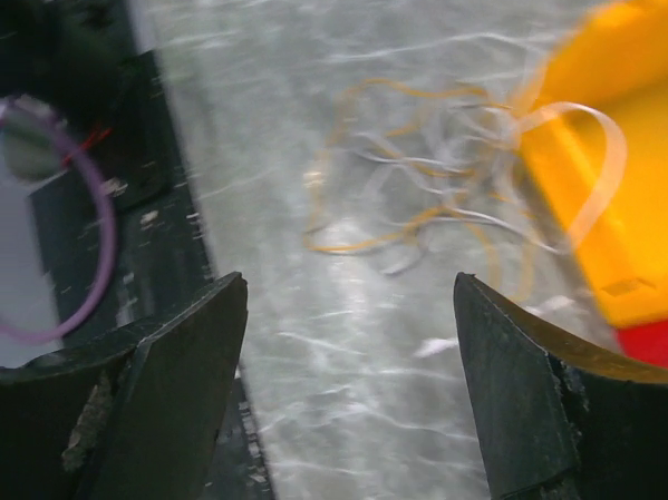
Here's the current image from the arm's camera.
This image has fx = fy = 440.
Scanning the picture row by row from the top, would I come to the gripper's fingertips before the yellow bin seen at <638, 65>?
No.

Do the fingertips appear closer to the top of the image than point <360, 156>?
No.

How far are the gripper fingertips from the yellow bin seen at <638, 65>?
183 mm.

